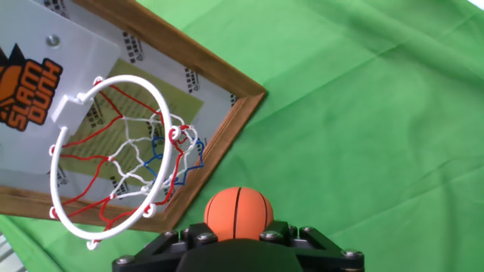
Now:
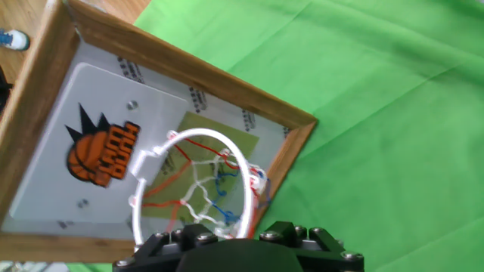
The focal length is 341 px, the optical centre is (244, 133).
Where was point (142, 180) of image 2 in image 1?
[63, 128]
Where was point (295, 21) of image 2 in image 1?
out of view
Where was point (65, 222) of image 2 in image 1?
out of view
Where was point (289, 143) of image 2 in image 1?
[235, 112]
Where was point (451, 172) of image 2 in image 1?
[390, 150]
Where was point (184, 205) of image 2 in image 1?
[111, 162]
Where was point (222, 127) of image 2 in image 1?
[161, 83]
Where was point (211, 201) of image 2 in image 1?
[143, 161]
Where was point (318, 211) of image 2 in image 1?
[259, 183]
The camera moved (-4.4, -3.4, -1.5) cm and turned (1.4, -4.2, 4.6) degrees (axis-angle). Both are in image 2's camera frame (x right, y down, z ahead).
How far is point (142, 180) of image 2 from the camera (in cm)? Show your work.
Same point in image 1: (63, 128)
Lens distortion: small
With the camera's turn undone = (63, 128) rotated by (-1.4, 4.2, -4.6) degrees = (94, 149)
Disparity in x = 94 - 142 = -48 px
Pixels from centre = 94 - 244 = -150 px
Depth = (focal length · move right - pixels from centre · move ahead) / disparity = (341 · (-4.4) - (-150) · (-1.5)) / (-48) = (-1500.4 - 225) / (-48) = -1725.4 / (-48) = 35.9 cm
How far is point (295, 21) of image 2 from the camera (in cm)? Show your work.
Same point in image 1: out of view, so can't triangulate
Estimated depth ≈ 51.0 cm
